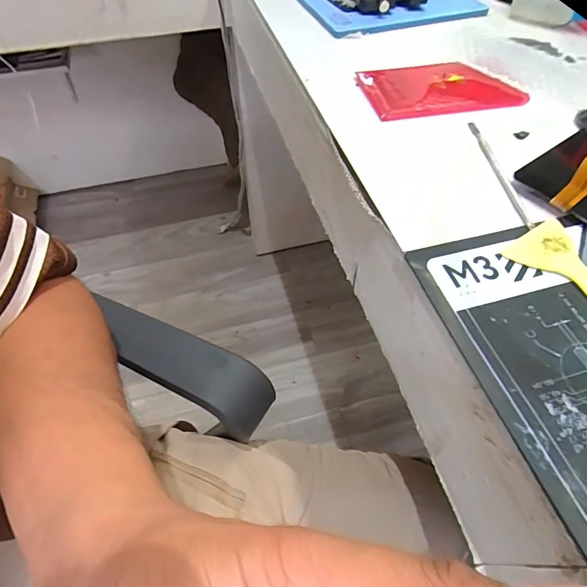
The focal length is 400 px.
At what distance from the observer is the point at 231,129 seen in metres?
1.000

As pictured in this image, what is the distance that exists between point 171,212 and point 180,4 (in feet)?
2.740

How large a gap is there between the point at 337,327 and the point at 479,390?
3.000ft

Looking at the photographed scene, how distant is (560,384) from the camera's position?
0.718ft

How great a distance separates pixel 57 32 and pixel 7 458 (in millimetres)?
742

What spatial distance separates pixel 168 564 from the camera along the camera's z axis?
9.9 centimetres

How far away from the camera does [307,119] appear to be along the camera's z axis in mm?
413

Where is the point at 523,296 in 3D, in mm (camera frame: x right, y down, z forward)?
(148, 2, 255)

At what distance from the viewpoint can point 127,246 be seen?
130.5cm

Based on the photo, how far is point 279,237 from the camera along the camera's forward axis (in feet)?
4.284

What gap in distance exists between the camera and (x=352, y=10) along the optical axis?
509mm

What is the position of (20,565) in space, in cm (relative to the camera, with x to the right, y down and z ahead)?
(-14.8, 14.7, 21.5)

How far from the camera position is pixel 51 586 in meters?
0.126

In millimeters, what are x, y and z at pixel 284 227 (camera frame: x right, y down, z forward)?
(-29, -207, 1255)

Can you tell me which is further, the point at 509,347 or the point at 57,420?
the point at 509,347

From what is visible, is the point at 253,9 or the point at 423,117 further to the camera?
the point at 253,9

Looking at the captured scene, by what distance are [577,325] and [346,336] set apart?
2.897 feet

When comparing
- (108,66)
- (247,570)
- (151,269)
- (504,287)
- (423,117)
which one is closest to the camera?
(247,570)

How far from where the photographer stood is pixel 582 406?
0.696 feet

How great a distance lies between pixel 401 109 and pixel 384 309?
19.2 centimetres

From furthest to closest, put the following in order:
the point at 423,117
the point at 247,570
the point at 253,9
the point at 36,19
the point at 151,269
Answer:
the point at 151,269
the point at 36,19
the point at 253,9
the point at 423,117
the point at 247,570

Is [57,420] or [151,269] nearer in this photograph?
[57,420]

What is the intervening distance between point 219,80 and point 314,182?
0.580 m
